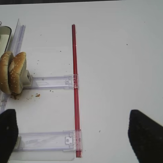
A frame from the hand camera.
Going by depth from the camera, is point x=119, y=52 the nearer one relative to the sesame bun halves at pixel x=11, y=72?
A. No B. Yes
A.
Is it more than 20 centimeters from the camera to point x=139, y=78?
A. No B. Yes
B.
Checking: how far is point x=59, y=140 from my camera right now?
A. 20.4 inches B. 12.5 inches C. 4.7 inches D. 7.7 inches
B.
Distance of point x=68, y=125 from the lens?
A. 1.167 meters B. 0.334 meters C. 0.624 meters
B.
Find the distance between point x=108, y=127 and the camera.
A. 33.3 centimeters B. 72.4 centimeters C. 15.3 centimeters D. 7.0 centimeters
A.
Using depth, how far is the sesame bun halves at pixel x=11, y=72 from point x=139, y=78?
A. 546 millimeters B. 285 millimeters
B.
